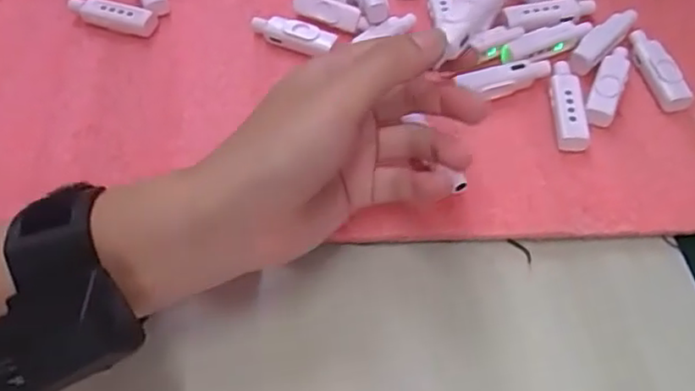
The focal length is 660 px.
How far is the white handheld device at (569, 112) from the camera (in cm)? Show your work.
Edges: (561, 61), (575, 152)
Physical size: about 5.0 cm
Size in pixels = sqrt((575 - 561)^2 + (152 - 61)^2) = 92 px
Distance from the camera = focal length * physical size / size in pixels = 660 * 5.0 / 92 = 35.9 cm
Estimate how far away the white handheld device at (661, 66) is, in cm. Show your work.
Edges: (638, 29), (682, 110)
Physical size: about 5.3 cm
Size in pixels = sqrt((682 - 638)^2 + (110 - 29)^2) = 92 px
Distance from the camera = focal length * physical size / size in pixels = 660 * 5.3 / 92 = 38.0 cm
